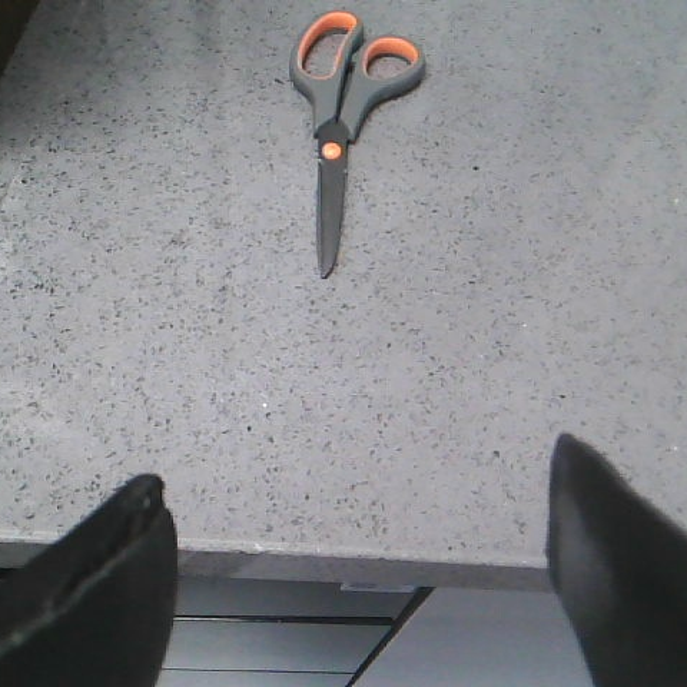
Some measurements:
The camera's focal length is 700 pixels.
Compute the x-y correction (end-effector frame, no approach) needed to point the gripper at the scissors. A rough figure will do.
Answer:
Move 1 centimeter to the left and 5 centimeters up to align with the scissors.
How much approach distance remains between the fingertips and the scissors? A rough figure will do.
Answer:
Roughly 33 centimeters ahead of the tips.
